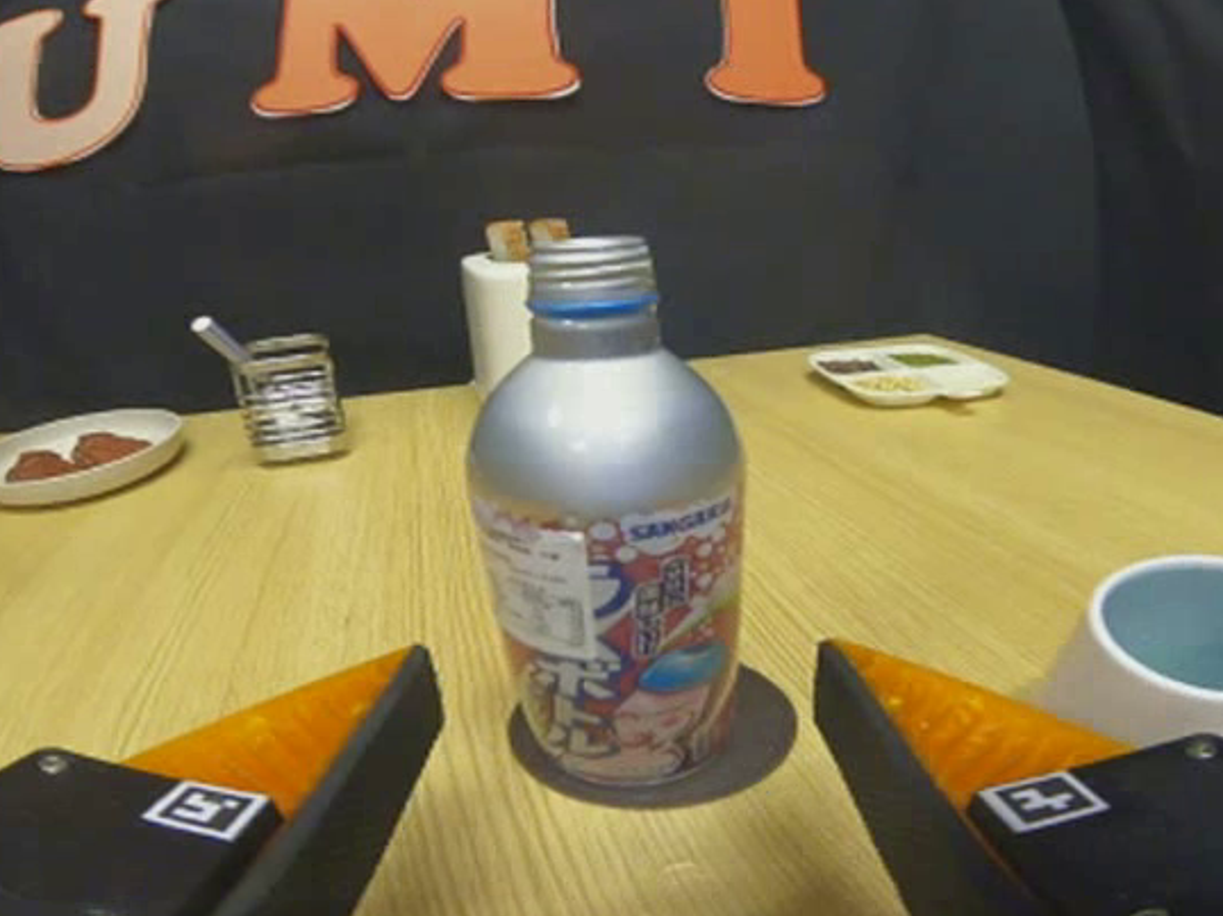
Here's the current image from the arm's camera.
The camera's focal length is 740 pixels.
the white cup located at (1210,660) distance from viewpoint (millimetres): 132
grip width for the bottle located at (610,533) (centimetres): 6.2
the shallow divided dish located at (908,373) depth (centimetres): 56.7
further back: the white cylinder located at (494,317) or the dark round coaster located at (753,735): white cylinder
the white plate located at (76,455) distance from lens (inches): 18.5
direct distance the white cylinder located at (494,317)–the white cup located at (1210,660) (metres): 0.454
